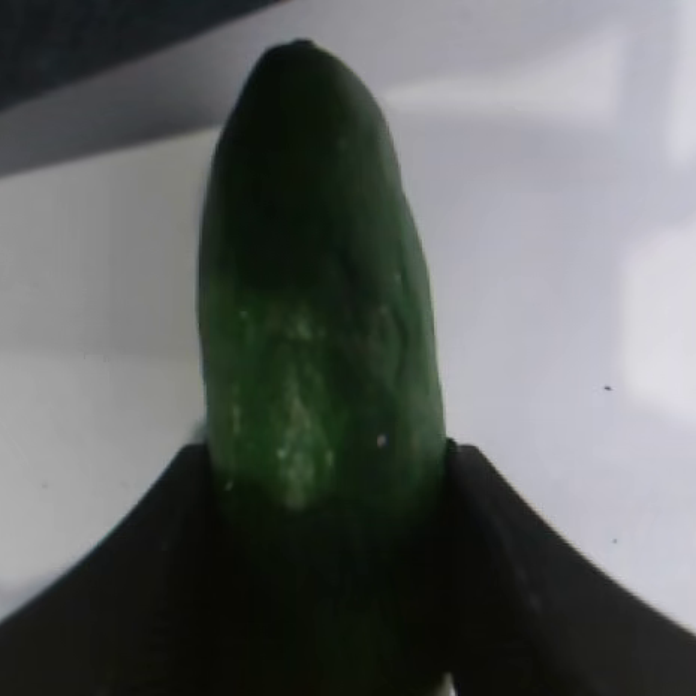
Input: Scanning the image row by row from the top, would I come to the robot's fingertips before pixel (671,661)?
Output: yes
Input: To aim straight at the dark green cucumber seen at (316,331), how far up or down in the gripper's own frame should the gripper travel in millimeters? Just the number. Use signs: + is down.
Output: -36
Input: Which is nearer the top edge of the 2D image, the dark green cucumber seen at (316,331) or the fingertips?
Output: the dark green cucumber seen at (316,331)
